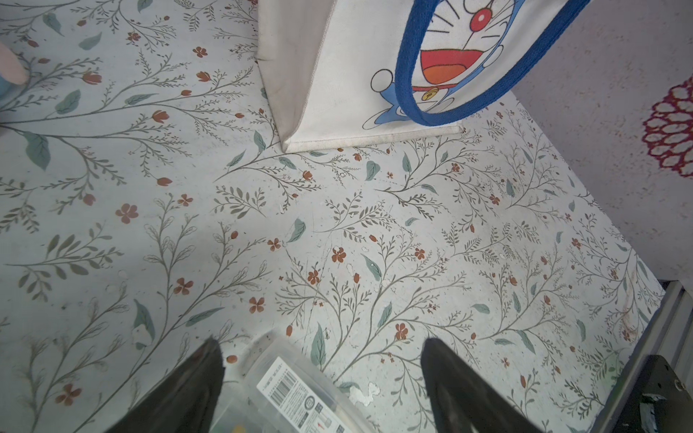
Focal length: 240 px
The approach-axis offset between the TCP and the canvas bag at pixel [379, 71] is 193 millimetres.
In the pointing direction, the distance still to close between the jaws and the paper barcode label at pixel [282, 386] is 46 millimetres.
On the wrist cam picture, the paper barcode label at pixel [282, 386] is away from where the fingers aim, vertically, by 103 millimetres down.
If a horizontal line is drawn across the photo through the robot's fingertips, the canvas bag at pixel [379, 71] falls above it.
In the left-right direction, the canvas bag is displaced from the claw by 46 millimetres right.
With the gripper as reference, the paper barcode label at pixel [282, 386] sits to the left.
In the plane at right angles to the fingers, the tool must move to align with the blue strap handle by 207 millimetres right and 117 millimetres up.
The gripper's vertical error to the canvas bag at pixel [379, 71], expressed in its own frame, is 97 millimetres up.
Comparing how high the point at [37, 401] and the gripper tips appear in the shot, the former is lower.
